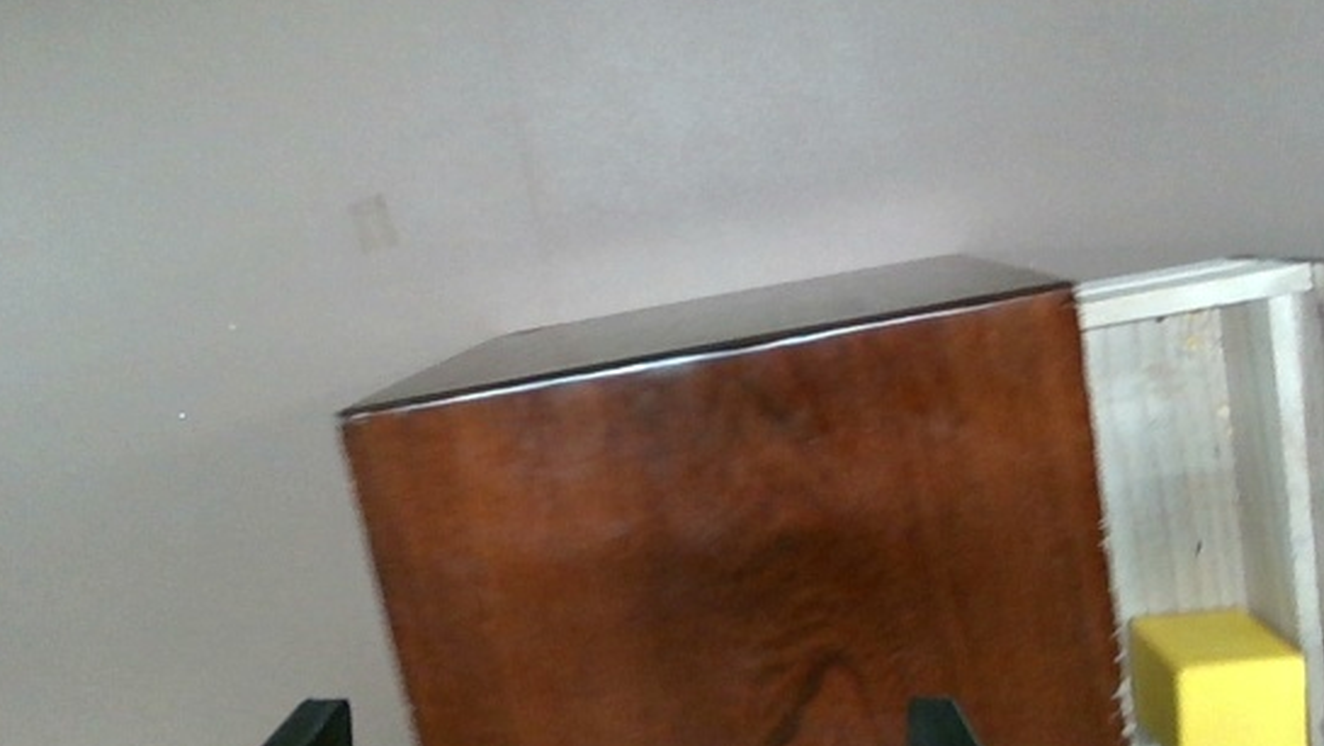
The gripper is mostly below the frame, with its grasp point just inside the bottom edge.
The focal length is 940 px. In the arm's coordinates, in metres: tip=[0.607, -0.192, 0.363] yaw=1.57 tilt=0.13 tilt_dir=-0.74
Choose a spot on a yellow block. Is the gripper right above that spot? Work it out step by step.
Yellow block: pixel (1220, 688)
Spot straight below the gripper: (701, 462)
Error right in the image ≈ 0.197 m
Error up in the image ≈ -0.101 m
Image right, in the arm's axes = (cos(yaw), sin(yaw)) = (cos(1.57), sin(1.57)) = (0.001, 1.000)
Image up, in the arm's axes = (-sin(yaw), cos(yaw)) = (-1.000, 0.001)
Move = error right × image right + error up × image up = 0.197 × (0.001, 1.000) + (-0.101) × (-1.000, 0.001) = (0.101, 0.197) m
Goal = tip + move = (0.607, -0.192) + (0.101, 0.197) = (0.708, 0.005) m
Distance to move = √(0.101² + 0.197²) = 0.221 m
Lined up (within 0.02 m)? 0.221 ≥ 0.02, so no
